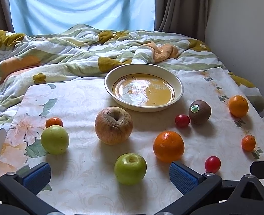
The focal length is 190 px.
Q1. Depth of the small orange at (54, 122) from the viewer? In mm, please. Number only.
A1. 341

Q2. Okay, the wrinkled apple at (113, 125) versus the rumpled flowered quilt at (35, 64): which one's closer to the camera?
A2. wrinkled apple

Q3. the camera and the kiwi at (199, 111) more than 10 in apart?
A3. yep

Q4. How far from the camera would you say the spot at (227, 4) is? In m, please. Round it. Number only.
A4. 1.03

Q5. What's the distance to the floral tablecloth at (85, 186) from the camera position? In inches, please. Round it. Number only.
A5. 11

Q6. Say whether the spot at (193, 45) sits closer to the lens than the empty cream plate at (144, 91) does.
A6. nope

